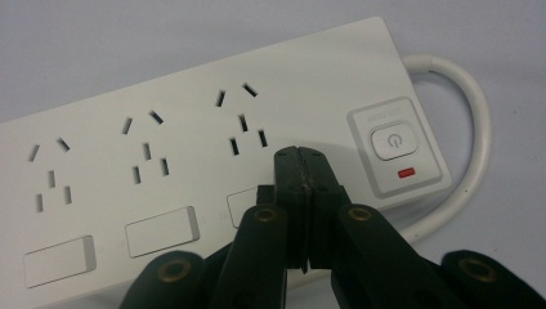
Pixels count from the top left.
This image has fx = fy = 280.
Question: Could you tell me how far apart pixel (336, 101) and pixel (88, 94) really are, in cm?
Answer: 13.8 cm

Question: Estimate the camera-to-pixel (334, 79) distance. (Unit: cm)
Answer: 12.4 cm

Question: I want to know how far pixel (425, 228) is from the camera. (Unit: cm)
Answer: 12.4 cm

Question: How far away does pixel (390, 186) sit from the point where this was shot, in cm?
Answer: 11.2 cm

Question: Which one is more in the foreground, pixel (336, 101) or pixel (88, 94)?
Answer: Pixel (336, 101)

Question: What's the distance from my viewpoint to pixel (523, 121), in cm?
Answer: 14.0 cm

